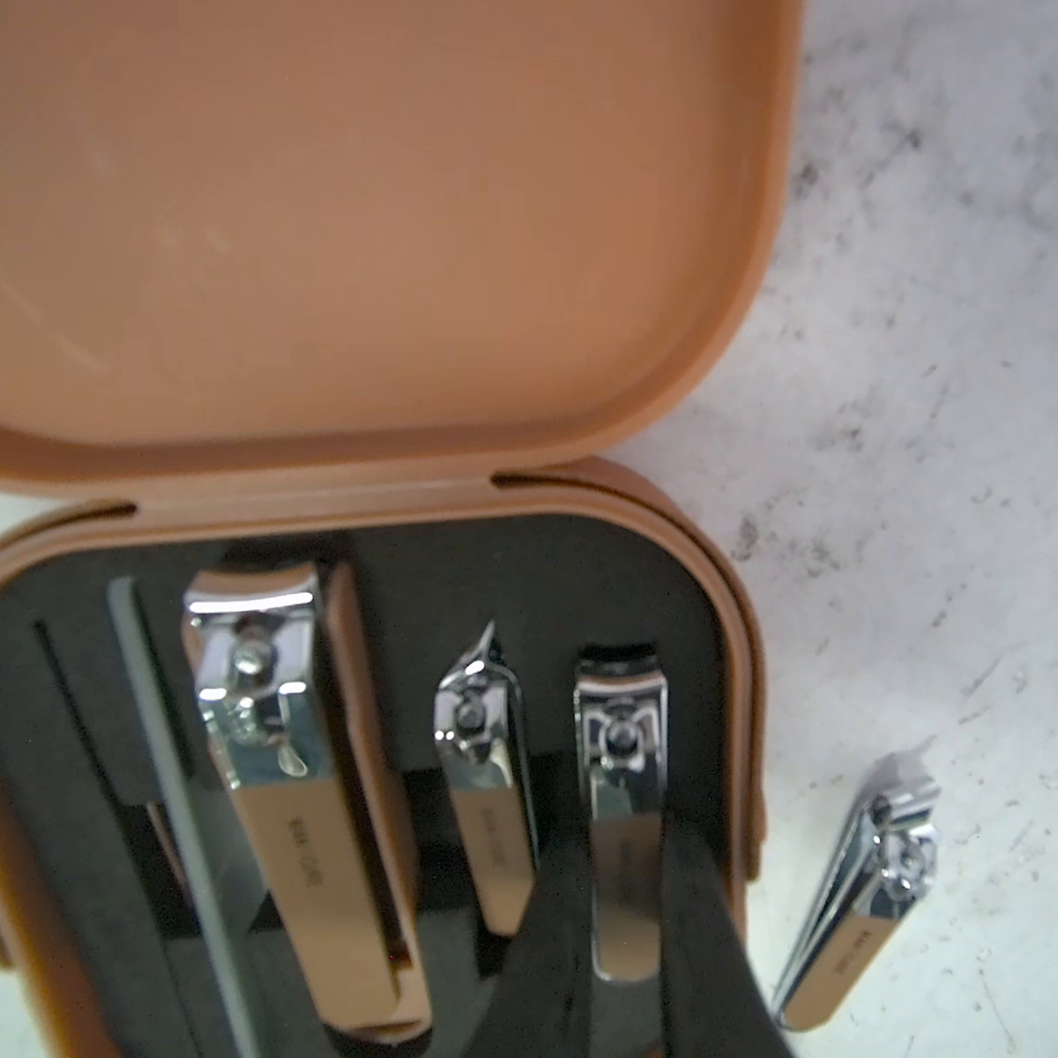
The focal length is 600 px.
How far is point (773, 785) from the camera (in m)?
0.112
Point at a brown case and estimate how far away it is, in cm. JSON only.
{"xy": [233, 270], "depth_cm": 6.8}
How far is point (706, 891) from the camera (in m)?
0.077
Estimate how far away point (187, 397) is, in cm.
7.2
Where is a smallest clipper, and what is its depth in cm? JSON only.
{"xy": [621, 681], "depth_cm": 8.2}
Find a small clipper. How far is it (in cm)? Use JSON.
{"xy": [879, 875], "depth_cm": 10.6}
